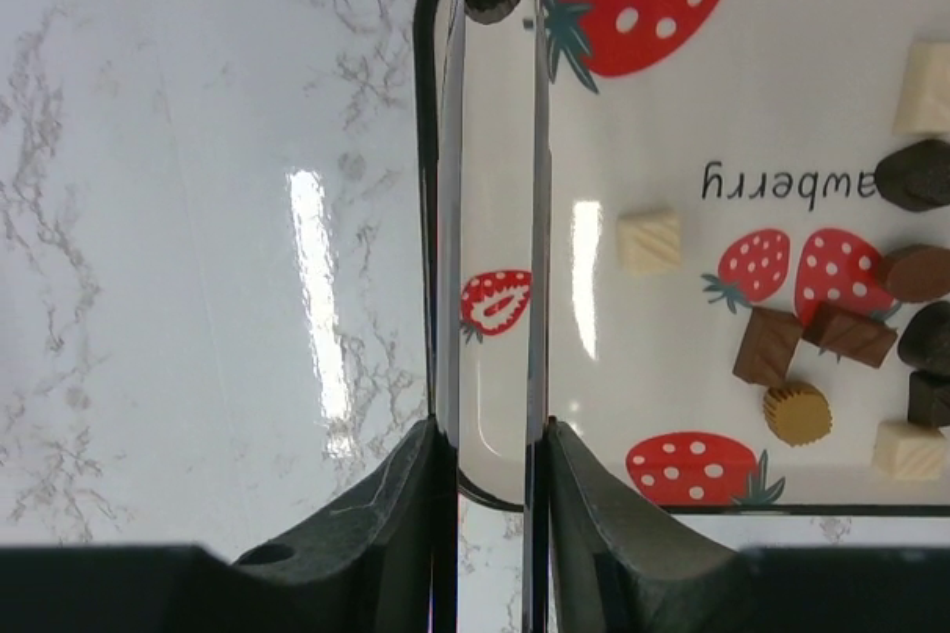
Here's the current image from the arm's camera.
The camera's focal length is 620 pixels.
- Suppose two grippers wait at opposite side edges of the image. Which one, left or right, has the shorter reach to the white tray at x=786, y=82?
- right
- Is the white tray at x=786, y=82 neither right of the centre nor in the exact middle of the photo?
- no
